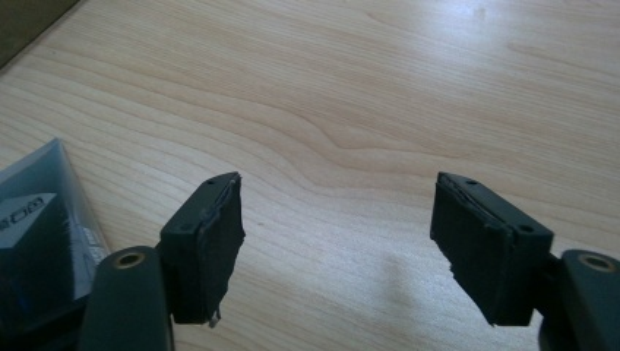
Judging by eye, the spot at pixel (353,300) is thirteen centimetres from the camera.
The spot at pixel (563,54) has a depth from the camera of nineteen centimetres.
In this image, the depth of the spot at pixel (474,266) is roughly eight centimetres.
When the spot at pixel (487,230) and the spot at pixel (211,34) are compared by camera distance, the farther is the spot at pixel (211,34).
